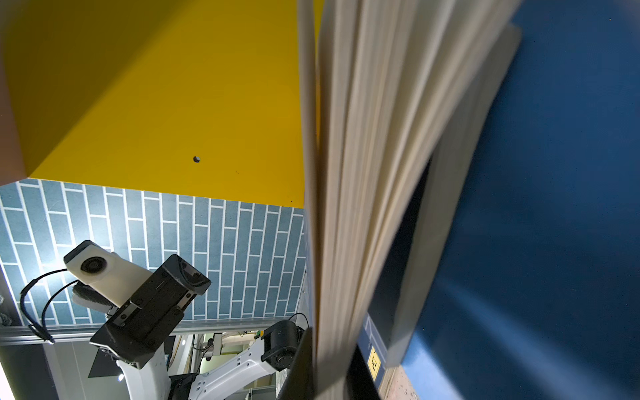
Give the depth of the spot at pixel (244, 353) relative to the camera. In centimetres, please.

Around 50.0 cm.

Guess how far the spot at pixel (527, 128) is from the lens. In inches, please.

Around 2.6 in.

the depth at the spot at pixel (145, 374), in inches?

Around 15.7 in.

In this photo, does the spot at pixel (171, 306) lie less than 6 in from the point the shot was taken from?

No.

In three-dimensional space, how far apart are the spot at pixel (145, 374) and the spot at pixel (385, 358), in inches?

Around 19.8 in.

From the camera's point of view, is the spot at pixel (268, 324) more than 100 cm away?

No.

